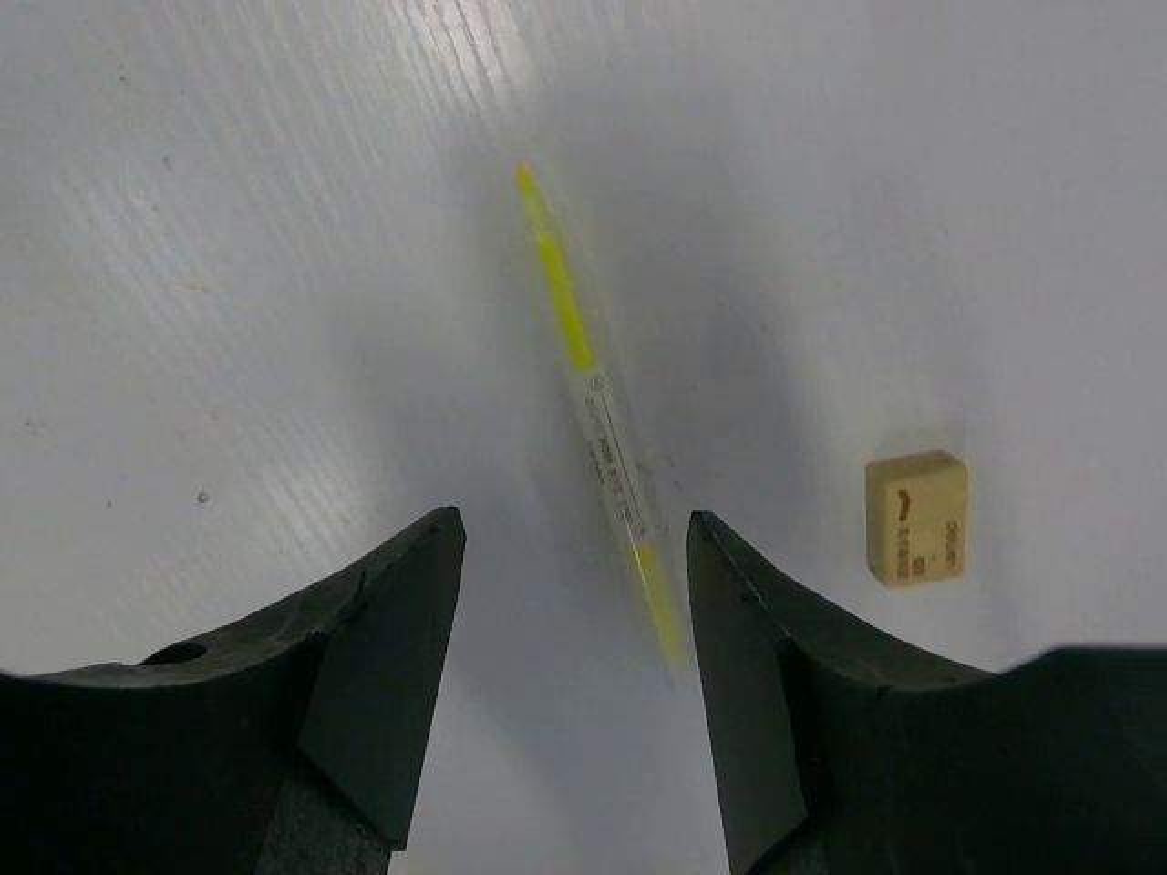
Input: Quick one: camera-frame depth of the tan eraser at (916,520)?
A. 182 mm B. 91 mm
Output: A. 182 mm
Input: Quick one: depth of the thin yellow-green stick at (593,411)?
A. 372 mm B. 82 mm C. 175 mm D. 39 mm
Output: C. 175 mm
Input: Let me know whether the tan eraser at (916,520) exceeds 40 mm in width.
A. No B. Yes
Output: A. No
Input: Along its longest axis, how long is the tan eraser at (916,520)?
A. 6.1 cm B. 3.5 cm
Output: B. 3.5 cm
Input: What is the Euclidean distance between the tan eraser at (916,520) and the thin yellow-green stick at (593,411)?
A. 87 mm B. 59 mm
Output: A. 87 mm
